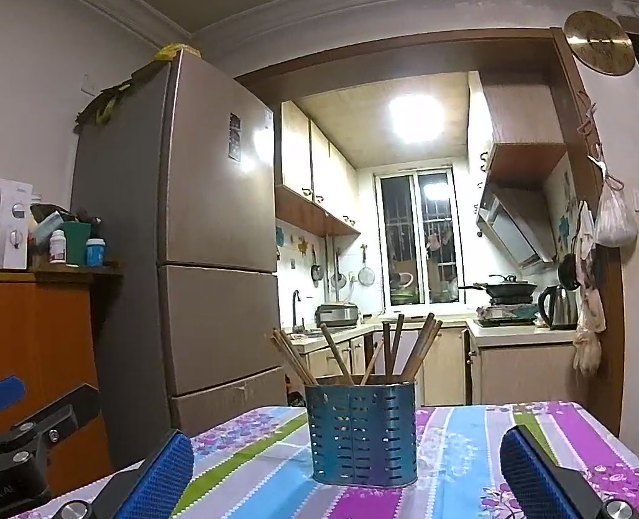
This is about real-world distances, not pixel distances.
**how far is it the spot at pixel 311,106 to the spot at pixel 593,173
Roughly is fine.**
Approximately 1.9 meters.

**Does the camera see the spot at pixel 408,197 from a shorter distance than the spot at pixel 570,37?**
Nope.

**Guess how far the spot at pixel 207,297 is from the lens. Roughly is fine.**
Approximately 1.1 meters.

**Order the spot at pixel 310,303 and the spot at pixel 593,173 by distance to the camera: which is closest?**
The spot at pixel 593,173.

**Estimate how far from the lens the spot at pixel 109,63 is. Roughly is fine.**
Approximately 1.4 meters.

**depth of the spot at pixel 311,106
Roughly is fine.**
Approximately 2.5 meters.

